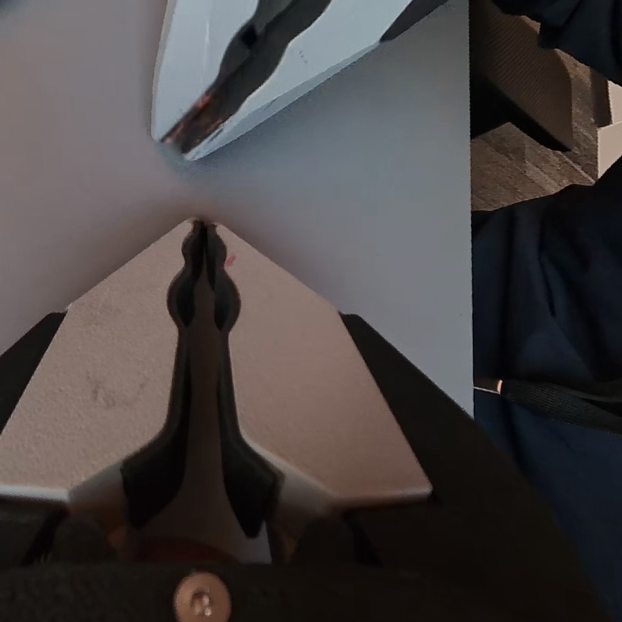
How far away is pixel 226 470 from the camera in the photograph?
0.255 feet

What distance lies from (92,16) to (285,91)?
67 mm

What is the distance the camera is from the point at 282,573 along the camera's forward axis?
0.182ft

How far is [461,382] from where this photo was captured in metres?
0.239

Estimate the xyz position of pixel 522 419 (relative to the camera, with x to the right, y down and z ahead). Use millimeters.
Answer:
(105, 55, 290)

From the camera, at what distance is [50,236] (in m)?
0.117

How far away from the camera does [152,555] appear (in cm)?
12.8

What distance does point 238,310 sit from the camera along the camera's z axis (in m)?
0.097

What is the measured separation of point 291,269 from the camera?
0.177 metres

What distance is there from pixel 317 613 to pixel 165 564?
0.017 meters

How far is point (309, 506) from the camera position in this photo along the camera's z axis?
2.73 inches

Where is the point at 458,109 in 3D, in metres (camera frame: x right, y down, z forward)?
(0.075, -0.111, 0.275)

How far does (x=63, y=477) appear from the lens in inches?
2.44

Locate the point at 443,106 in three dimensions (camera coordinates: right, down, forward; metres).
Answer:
(0.065, -0.108, 0.264)
